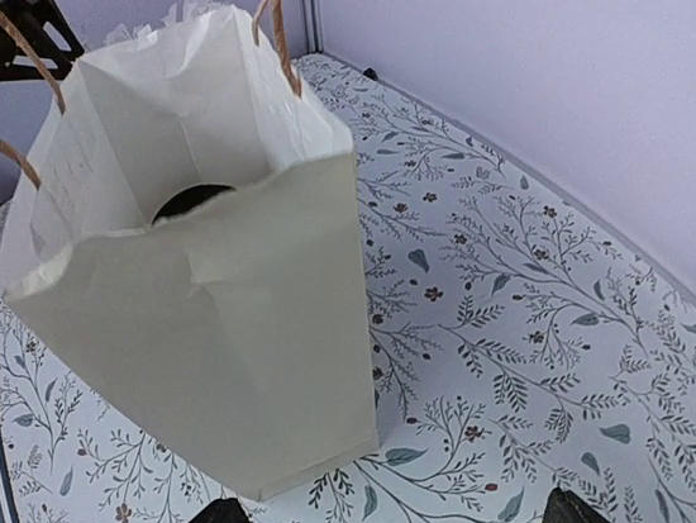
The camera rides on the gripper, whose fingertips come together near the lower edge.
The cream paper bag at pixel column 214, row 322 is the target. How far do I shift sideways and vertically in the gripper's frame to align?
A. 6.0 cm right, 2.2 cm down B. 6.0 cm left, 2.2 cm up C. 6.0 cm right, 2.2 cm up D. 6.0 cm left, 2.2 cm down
B
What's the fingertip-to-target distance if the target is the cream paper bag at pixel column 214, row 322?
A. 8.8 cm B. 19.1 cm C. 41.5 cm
A
